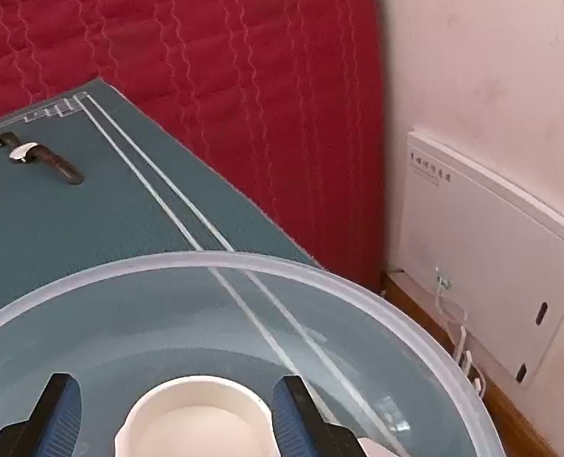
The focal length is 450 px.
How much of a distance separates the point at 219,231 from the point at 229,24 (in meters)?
0.455

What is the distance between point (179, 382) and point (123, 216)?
168 millimetres

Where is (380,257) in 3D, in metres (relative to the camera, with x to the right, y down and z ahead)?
(0.232, 0.065, 1.057)

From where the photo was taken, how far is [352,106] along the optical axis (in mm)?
801

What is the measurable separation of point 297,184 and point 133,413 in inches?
27.43

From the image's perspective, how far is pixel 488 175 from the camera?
70.9 centimetres

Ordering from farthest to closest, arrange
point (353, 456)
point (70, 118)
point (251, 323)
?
point (70, 118), point (251, 323), point (353, 456)

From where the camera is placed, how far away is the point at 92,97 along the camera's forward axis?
49.2cm

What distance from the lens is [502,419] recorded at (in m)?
0.811

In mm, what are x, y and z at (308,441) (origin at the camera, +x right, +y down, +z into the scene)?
(7, 45, 91)

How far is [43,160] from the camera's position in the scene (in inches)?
13.62

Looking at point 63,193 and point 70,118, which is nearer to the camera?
point 63,193

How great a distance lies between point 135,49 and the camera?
22.03 inches

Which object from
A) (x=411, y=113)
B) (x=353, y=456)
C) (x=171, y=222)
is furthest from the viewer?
(x=411, y=113)

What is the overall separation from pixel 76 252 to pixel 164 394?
0.499ft

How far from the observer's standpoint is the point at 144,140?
0.377 metres

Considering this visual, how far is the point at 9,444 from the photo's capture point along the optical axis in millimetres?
74

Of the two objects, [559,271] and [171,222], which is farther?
[559,271]

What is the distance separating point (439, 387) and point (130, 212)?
225mm

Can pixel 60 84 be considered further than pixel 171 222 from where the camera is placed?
Yes

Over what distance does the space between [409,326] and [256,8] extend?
589 millimetres

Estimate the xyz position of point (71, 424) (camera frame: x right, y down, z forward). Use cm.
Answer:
(-5.1, 4.9, 9.8)

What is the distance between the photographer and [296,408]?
10.4 centimetres
